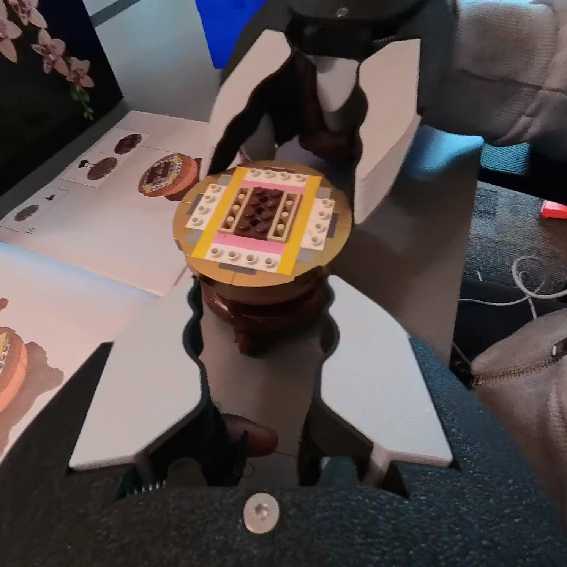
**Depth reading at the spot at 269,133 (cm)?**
20.2 cm.

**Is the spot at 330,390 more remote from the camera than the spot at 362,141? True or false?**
False.

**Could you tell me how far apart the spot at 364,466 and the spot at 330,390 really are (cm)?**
1.7 cm.

